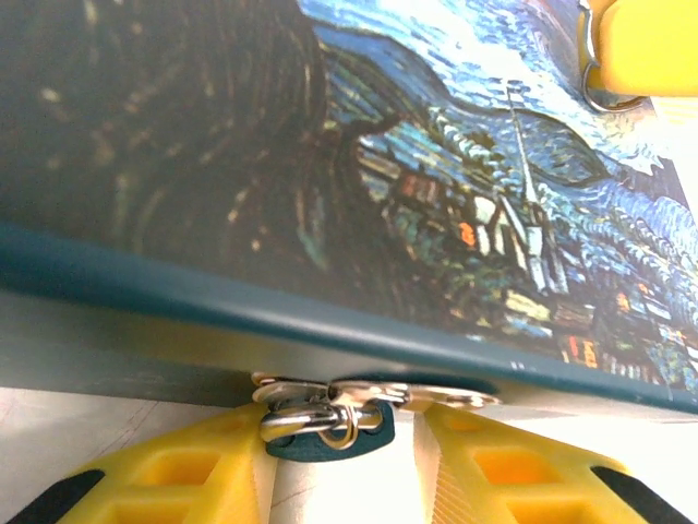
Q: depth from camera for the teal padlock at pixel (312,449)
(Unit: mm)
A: Around 77 mm.
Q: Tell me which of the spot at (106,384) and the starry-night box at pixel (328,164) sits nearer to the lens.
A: Going with the starry-night box at pixel (328,164).
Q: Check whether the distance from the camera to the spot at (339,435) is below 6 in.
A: Yes.
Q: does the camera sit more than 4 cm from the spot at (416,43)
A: Yes.
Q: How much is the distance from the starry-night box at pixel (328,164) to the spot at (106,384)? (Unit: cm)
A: Straight line: 5.9 cm.
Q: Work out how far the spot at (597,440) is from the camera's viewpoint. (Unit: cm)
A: It's roughly 18.2 cm from the lens.
